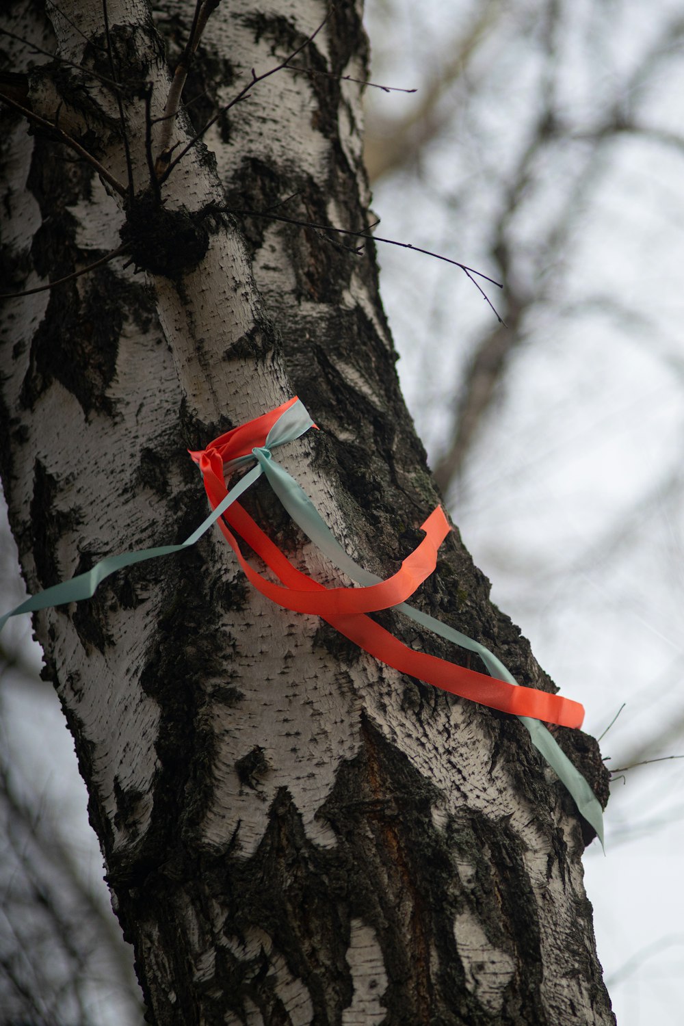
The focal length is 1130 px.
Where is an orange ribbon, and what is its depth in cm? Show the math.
Location: (366, 597)
Edge pixels: (194, 459), (575, 726)
Span in pixels = √((575 − 194)² + (726 − 459)²) = 465 px
Physical span ≈ 40.1 cm
Depth = focal length × physical span ÷ span in pixels = 1130 × 40.1 ÷ 465 = 97.4 cm
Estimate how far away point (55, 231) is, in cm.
118.4
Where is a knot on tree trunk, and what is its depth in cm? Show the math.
Location: (163, 237)
Edge pixels: (126, 217), (202, 258)
Span in pixels = √((202 − 126)² + (258 − 217)²) = 86 px
Physical span ≈ 7.2 cm
Depth = focal length × physical span ÷ span in pixels = 1130 × 7.2 ÷ 86 = 94.6 cm
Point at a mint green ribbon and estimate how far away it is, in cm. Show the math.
Location: (453, 635)
Edge pixels: (254, 453), (601, 810)
Span in pixels = √((601 − 254)² + (810 − 453)²) = 498 px
Physical span ≈ 42.8 cm
Depth = focal length × physical span ÷ span in pixels = 1130 × 42.8 ÷ 498 = 97.1 cm
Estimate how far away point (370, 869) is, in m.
0.88
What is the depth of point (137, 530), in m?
1.05
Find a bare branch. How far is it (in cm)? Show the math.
Location: (239, 98)
Edge pixels: (159, 176), (330, 16)
Span in pixels = √((330 − 159)² + (176 − 16)²) = 234 px
Physical span ≈ 18.9 cm
Depth = focal length × physical span ÷ span in pixels = 1130 × 18.9 ÷ 234 = 91.3 cm
